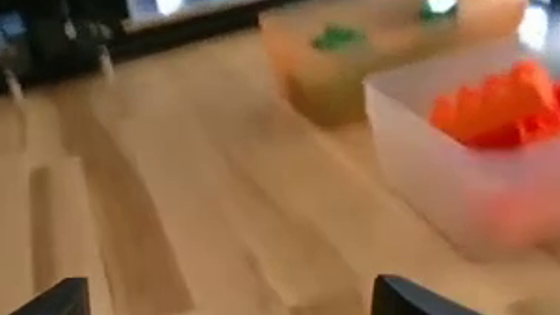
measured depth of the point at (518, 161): 0.30 meters.
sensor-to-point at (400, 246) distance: 0.35 meters.
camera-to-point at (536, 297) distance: 0.31 meters.
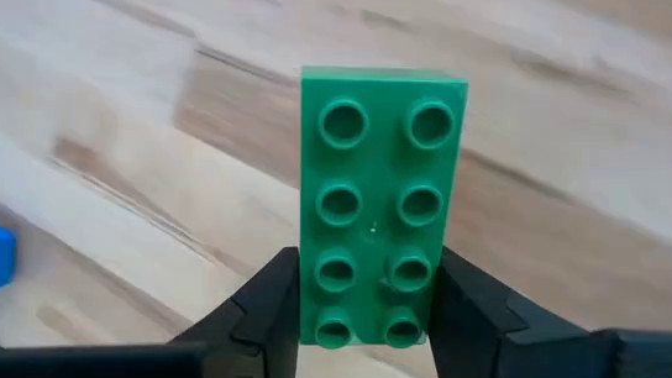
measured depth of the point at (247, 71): 0.17 meters.
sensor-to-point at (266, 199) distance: 0.17 meters.
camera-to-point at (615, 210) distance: 0.14 meters.
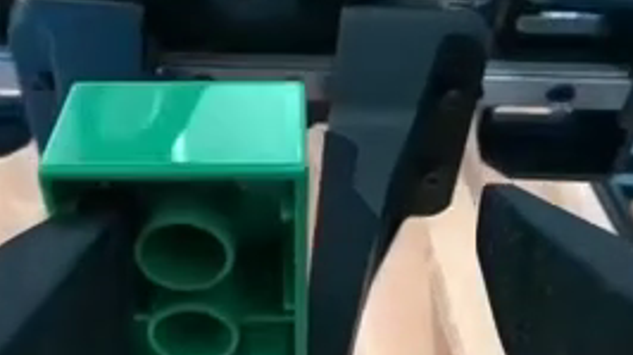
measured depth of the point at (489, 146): 0.20 meters.
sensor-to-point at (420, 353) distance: 0.42 meters.
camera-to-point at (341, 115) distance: 0.15 meters.
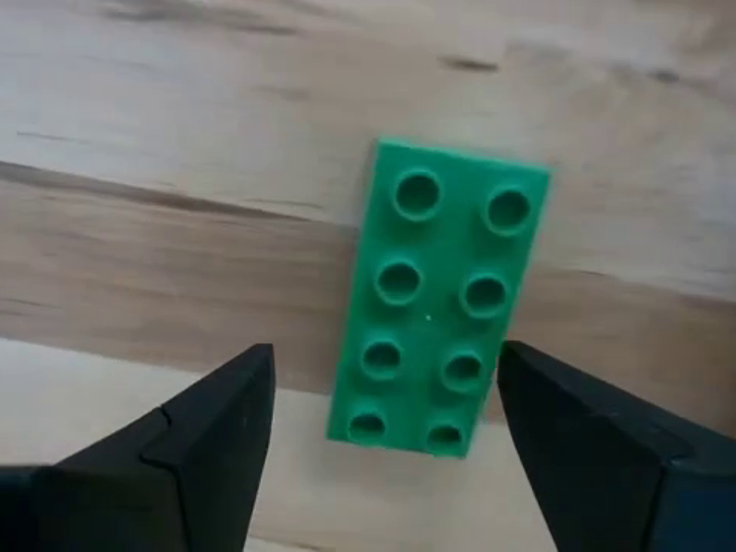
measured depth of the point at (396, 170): 0.09 meters.
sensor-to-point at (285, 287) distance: 0.12 meters.
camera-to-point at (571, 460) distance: 0.08 meters.
